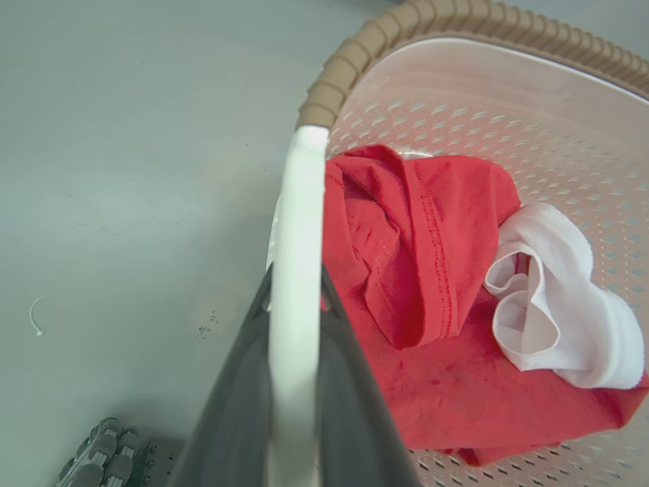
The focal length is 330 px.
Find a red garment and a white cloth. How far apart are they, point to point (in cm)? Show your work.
Red garment: at (421, 270), depth ≈ 16.6 cm
White cloth: at (549, 304), depth ≈ 18.3 cm
Offset across the image ≈ 8.4 cm
Depth offset = 18.3 − 16.6 = 1.7 cm
Distance = √(offset across the image² + depth offset²) = √(8.4² + 1.7²) = 8.6 cm
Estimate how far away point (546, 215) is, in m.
0.188
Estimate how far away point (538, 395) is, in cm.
18.6
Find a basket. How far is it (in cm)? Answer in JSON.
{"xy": [535, 128], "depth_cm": 18.5}
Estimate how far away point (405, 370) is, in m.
0.177
